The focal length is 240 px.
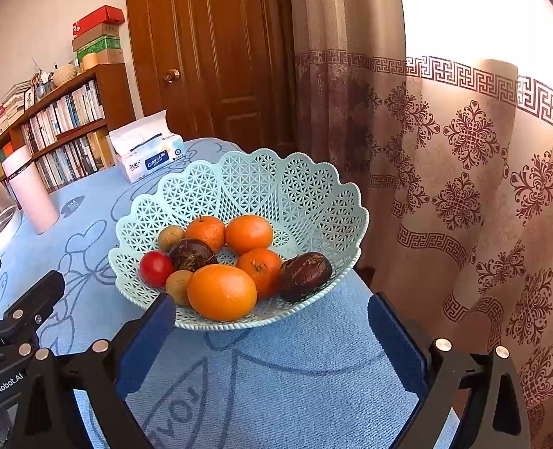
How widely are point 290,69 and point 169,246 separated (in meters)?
1.09

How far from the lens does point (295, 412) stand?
4.24 inches

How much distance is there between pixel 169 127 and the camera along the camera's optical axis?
3.506 feet

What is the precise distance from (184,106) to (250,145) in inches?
15.57

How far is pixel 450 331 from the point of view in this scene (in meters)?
0.36

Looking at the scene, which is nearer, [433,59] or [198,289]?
[198,289]

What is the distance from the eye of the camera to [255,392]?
12.0 centimetres

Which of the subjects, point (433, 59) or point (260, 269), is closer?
point (260, 269)

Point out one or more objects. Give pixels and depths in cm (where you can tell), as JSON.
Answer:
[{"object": "patterned curtain", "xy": [467, 136]}, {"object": "big orange", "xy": [222, 292], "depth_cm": 13.3}, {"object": "pale green lattice basket", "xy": [295, 190], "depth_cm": 25.5}, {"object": "red tomato", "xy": [155, 268], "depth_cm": 15.9}]

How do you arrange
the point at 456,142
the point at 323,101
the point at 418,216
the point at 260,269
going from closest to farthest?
the point at 260,269 → the point at 456,142 → the point at 418,216 → the point at 323,101

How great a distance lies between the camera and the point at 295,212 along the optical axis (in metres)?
0.25

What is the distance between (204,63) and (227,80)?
146 mm

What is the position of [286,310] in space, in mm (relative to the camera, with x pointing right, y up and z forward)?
(6, -45, 120)

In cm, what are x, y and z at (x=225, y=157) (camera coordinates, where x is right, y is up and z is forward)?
(-6.0, 7.9, 26.8)

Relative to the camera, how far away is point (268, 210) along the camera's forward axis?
0.26 m

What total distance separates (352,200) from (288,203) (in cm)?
8.1

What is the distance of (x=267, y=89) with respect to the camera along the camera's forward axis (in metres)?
1.02

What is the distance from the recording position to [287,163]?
0.26 meters
